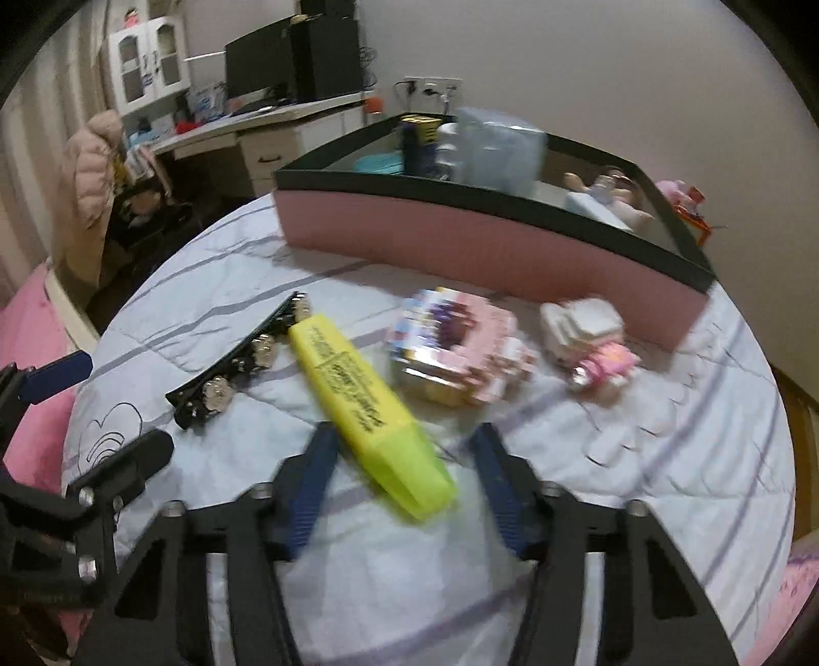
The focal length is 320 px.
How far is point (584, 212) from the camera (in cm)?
16.8
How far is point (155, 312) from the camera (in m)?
0.17
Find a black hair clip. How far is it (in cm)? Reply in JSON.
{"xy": [206, 396], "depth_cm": 11.9}
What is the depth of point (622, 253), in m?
0.12
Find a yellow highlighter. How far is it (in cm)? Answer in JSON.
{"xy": [379, 429], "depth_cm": 10.7}
